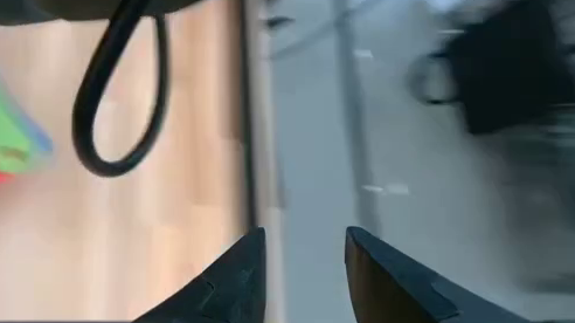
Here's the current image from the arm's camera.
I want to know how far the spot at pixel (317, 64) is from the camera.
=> 5.9 ft.
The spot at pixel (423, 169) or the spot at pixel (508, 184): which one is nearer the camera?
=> The spot at pixel (423, 169).
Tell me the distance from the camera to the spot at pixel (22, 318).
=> 0.9 ft.
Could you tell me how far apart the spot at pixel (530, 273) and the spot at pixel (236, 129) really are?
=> 8.3 ft.
